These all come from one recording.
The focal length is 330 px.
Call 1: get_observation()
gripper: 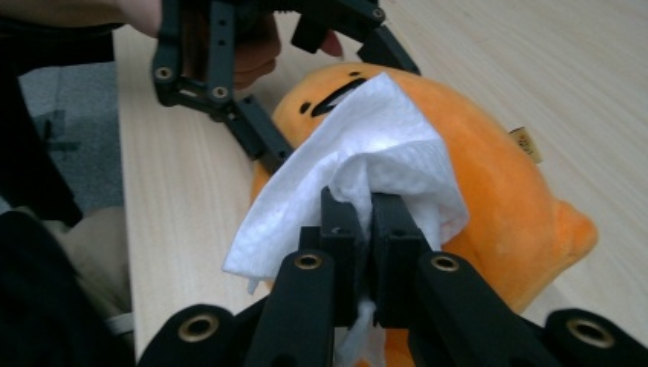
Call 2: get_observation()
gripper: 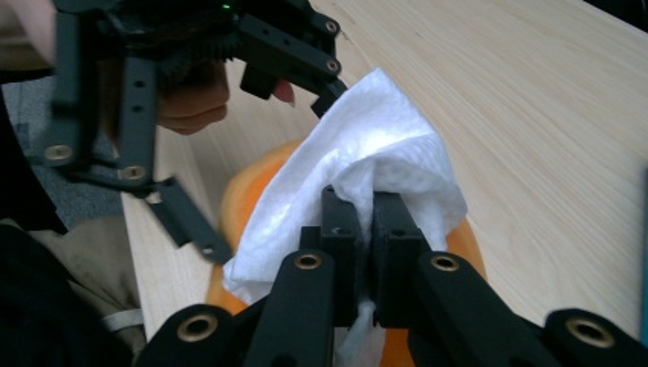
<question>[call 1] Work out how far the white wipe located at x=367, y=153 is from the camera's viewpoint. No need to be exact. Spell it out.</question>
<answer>nine centimetres</answer>
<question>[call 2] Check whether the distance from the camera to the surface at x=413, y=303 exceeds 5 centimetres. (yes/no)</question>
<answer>yes</answer>
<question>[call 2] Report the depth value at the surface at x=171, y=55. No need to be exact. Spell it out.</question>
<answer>fourteen centimetres</answer>
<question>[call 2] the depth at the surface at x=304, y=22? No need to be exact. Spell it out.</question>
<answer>sixteen centimetres</answer>
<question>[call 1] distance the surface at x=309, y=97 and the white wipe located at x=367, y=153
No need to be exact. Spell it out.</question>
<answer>seven centimetres</answer>
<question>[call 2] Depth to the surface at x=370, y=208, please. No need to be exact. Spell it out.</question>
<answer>nine centimetres</answer>
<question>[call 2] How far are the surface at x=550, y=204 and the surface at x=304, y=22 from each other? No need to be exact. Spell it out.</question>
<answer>twenty-three centimetres</answer>
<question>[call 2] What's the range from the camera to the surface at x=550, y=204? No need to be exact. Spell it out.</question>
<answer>twenty-five centimetres</answer>
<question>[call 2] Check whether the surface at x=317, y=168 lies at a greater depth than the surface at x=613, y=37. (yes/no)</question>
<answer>no</answer>
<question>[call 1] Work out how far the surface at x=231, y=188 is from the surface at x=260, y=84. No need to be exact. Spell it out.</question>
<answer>eleven centimetres</answer>
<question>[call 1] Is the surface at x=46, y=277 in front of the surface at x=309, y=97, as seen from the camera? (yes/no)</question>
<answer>no</answer>
